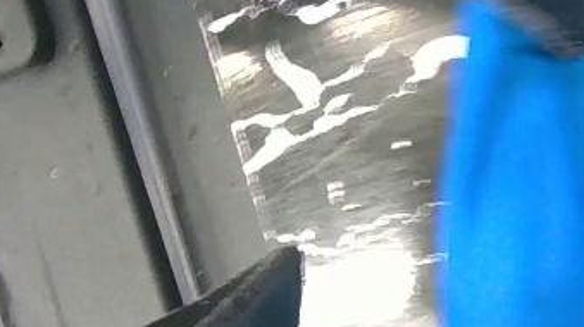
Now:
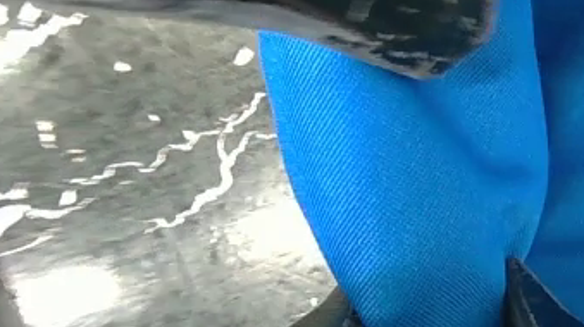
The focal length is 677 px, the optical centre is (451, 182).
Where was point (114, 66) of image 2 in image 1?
[392, 144]
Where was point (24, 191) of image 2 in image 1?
[310, 234]
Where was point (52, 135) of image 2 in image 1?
[338, 192]
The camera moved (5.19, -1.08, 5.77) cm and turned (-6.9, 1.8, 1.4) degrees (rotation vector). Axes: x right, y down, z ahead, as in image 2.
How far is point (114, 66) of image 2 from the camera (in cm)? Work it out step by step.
Match in image 1: (392, 144)
Lens distortion: small
Without the rotation = (392, 144) rotated by (6.9, -1.8, -1.4) degrees = (368, 63)
Parallax in x = 368 − 114 = 254 px
Pixels from centre = 368 − 451 = -83 px
Depth = (focal length × move right − pixels from centre × move ahead) / parallax = (677 × 5.19 − (-83) × 5.77) / 254 = (3513.63 − (-478.91)) / 254 = 3992.54 / 254 = 15.7 cm
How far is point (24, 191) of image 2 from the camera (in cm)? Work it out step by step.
Match in image 1: (310, 234)
Lens distortion: small
Without the rotation = (310, 234) rotated by (6.9, -1.8, -1.4) degrees = (288, 156)
Parallax in x = 288 − 24 = 264 px
Pixels from centre = 288 − 451 = -163 px
Depth = (focal length × move right − pixels from centre × move ahead) / parallax = (677 × 5.19 − (-163) × 5.77) / 264 = (3513.63 − (-940.51)) / 264 = 4454.14 / 264 = 16.9 cm
